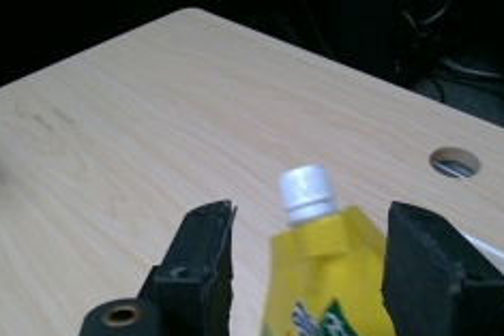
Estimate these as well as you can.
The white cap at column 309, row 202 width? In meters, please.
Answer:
0.018 m.
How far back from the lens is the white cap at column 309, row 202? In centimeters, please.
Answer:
17.5 cm.
